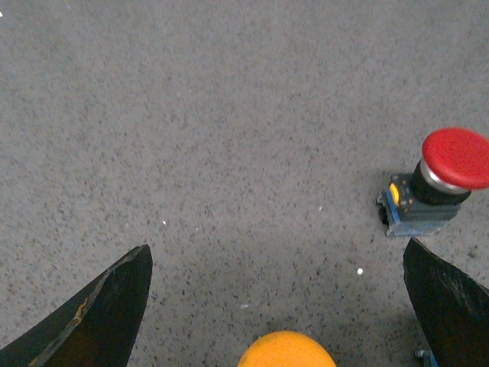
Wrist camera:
> Suppose a gust pushed the yellow cap at (280, 348) leftward in the camera's view. Would that bring it nearer to the red button at (455, 152) side to side?
No
> Looking at this photo, which side of the yellow cap at (280, 348) holds the red button at (455, 152), right or left?
Right
